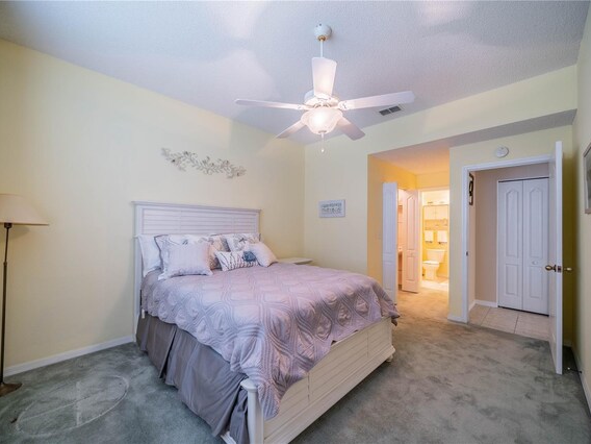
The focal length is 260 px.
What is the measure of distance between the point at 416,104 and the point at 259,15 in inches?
88.1

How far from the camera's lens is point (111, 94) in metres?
2.80

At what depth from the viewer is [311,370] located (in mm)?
1677

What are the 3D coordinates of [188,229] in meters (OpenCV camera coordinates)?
(-1.33, 0.10, 3.31)

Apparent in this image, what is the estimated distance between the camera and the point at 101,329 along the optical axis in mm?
2710

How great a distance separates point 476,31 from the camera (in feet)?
6.79

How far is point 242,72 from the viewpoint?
262cm

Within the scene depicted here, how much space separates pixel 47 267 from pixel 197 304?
1702 millimetres

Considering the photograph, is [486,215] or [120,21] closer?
[120,21]

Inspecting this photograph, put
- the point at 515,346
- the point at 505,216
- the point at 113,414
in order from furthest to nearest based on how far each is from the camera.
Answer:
the point at 505,216 > the point at 515,346 > the point at 113,414

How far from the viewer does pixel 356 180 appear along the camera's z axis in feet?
13.8

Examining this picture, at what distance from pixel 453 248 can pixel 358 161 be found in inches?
73.0

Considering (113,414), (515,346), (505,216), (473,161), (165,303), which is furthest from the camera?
(505,216)

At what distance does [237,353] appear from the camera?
144 centimetres

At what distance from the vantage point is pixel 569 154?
2.84 metres

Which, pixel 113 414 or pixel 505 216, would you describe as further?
pixel 505 216

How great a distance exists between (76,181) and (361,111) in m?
3.30

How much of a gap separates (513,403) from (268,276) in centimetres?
207

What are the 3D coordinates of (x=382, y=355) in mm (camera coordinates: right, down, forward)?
(768, 1180, 2327)

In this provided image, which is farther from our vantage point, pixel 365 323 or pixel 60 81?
pixel 60 81

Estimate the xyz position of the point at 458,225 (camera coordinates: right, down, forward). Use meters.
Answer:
(2.20, 0.05, 3.56)

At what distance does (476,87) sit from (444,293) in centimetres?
363

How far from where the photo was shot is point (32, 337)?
236cm
